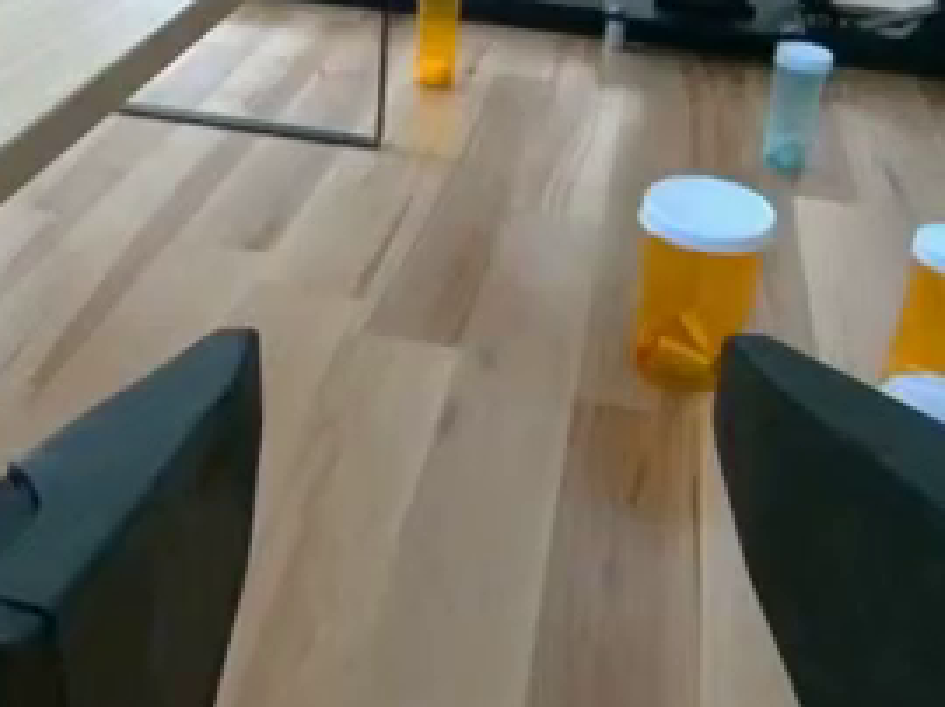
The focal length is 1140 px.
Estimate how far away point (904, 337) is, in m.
0.406
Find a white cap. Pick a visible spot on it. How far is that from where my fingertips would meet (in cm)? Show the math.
Where the fingertips would meet: at (512, 390), depth ≈ 11.0 cm
White cap: at (705, 215), depth ≈ 38.9 cm
Forward = object depth − fingertip depth = 38.9 − 11.0 = 27.9 cm
Right of the fingertips ≈ 9.2 cm
Down from the fingertips ≈ -1.1 cm
Total distance = √(forward² + right² + down²) = √(27.9² + 9.2² + (-1.1)²) = 29.4 cm
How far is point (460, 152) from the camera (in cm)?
57.8
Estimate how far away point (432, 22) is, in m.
0.648
